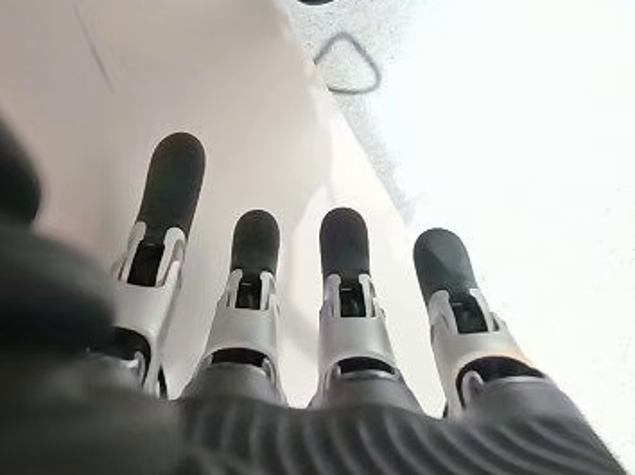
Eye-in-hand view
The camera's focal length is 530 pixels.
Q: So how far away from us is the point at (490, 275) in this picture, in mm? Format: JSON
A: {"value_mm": 571}
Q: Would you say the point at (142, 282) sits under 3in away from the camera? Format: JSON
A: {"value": false}
